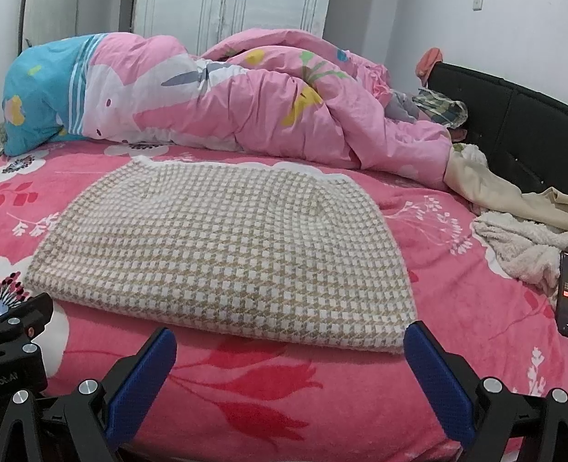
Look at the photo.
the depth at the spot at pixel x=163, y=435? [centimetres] 18.9
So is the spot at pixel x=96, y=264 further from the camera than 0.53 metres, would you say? No
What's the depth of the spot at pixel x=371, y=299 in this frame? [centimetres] 28.2
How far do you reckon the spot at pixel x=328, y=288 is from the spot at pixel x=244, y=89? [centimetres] 49.9
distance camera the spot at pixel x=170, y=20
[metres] 1.799
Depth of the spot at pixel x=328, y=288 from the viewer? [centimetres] 27.6
